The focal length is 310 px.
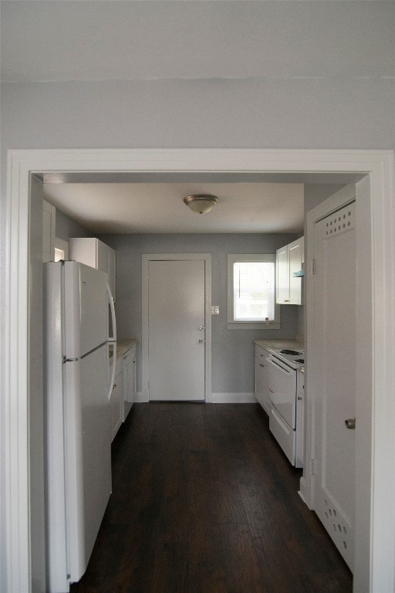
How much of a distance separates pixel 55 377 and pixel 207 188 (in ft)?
5.92

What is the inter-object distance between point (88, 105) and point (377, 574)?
2.19m

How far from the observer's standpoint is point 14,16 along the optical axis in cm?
96

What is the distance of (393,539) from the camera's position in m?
1.20

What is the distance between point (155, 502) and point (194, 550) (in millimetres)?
517

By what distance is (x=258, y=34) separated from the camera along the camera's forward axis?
1009mm

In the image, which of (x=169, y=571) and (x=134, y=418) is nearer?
(x=169, y=571)

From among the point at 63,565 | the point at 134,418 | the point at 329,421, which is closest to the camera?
the point at 63,565

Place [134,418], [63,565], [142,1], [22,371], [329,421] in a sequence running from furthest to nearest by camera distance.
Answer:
[134,418] → [329,421] → [63,565] → [22,371] → [142,1]

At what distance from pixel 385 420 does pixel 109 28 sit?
1.72m

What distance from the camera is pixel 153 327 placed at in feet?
14.5

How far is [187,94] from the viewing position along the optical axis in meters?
1.23

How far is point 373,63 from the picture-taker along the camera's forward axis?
3.79 ft

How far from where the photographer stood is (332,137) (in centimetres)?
123

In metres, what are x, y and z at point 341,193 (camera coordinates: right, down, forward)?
(0.82, -0.58, 1.73)

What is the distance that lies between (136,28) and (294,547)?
2.65 m

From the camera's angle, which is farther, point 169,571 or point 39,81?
point 169,571

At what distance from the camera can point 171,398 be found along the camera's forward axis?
4.42m

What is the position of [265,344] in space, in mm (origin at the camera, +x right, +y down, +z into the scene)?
(879, 621, 3928)

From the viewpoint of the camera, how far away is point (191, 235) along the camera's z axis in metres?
4.45

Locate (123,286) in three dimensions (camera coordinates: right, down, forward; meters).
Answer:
(-1.07, -0.14, 4.44)

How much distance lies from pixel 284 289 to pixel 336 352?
2.15 meters
